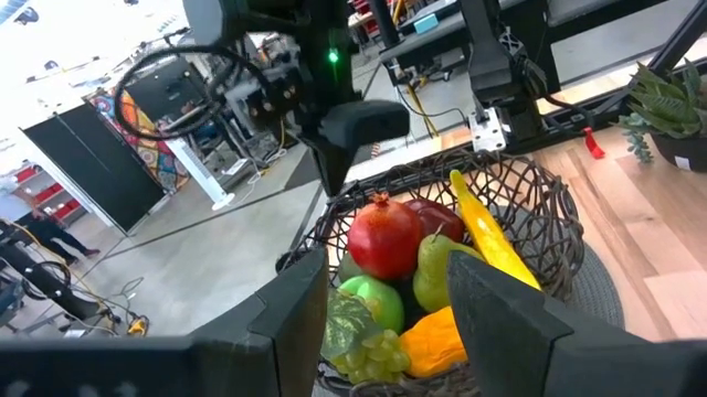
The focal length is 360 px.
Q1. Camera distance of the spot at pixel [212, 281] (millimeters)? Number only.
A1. 2524

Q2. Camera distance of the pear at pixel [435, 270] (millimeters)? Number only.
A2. 344

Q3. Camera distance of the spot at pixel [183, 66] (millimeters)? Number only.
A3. 3535

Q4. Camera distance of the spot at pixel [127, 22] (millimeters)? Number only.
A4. 4126

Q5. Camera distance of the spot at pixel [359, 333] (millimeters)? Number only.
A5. 301

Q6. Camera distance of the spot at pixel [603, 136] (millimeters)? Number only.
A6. 494

